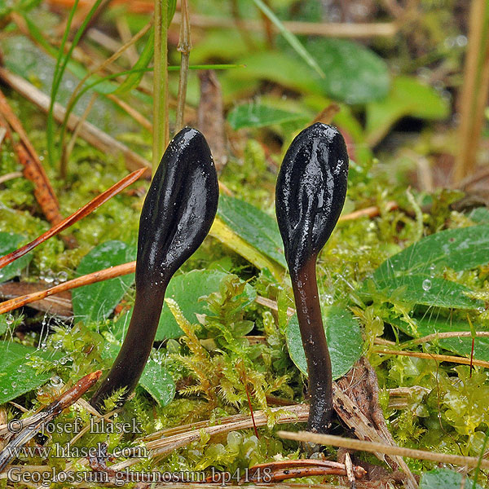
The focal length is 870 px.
A string stretched from the green leaf located at (428, 292) to the black earth tongue mushroom located at (305, 243) would measure 4 centimetres.
The range from the camera to the reddish brown twig located at (297, 470) is 13 centimetres.
The actual length of the black earth tongue mushroom located at (305, 243) is close to 4 centimetres.
